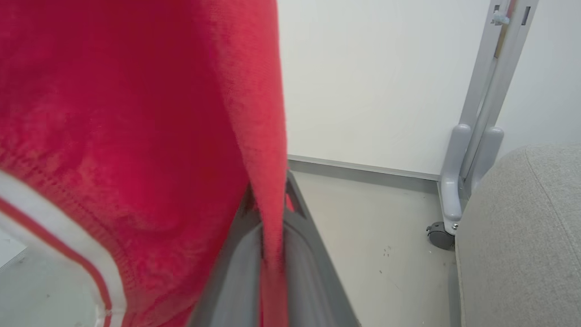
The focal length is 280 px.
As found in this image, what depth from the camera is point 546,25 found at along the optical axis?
56.0 cm

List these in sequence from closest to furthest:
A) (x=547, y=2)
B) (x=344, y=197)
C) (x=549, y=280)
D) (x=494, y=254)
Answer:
(x=549, y=280), (x=494, y=254), (x=547, y=2), (x=344, y=197)

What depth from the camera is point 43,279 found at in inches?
25.48

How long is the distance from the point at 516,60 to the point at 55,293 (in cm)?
117.4

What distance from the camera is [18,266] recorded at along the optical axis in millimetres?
684

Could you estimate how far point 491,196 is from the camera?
449 mm

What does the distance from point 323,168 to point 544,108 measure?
0.56m

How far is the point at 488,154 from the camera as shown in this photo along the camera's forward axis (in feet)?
2.34

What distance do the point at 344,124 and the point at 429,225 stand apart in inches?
13.47

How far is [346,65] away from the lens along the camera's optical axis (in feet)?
2.36

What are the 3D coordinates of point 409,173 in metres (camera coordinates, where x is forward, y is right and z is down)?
(0.827, 0.336, 0.027)

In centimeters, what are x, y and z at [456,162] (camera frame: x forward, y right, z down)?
(75.4, 42.6, -0.3)

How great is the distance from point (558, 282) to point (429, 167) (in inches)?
21.45

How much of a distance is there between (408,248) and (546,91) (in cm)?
44.9

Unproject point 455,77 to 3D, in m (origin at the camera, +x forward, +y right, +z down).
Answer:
(0.662, 0.376, -0.197)

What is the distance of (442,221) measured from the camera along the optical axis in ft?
2.51

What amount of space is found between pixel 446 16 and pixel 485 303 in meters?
0.55

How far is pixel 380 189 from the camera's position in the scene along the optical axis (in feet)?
2.88

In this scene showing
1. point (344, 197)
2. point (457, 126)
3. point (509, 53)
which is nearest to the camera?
point (509, 53)

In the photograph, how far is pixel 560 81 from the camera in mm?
602

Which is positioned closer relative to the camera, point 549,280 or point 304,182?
point 549,280

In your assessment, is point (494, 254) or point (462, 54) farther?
point (462, 54)

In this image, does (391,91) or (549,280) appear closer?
(549,280)
